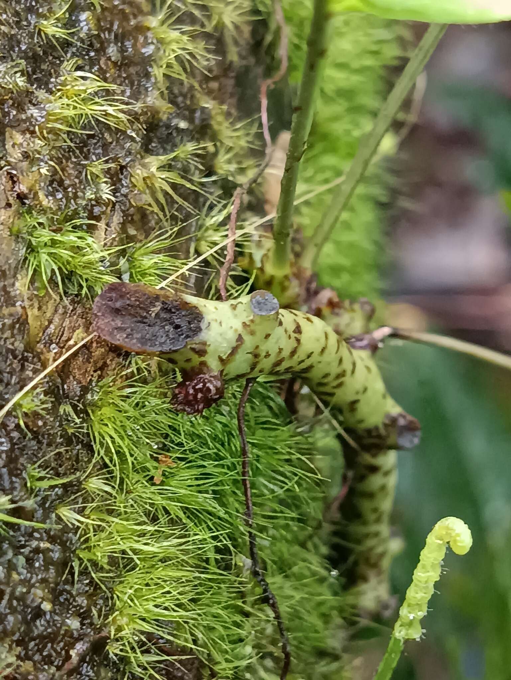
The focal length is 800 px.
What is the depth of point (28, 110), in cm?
9.7
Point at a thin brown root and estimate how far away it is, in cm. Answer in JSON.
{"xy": [232, 227], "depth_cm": 10.7}
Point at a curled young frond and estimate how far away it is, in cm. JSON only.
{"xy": [430, 574], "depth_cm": 8.6}
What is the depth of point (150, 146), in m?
0.107
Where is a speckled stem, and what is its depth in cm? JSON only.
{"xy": [254, 351], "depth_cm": 9.2}
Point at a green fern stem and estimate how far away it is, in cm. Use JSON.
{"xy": [370, 144], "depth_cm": 11.0}
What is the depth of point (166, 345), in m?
0.083
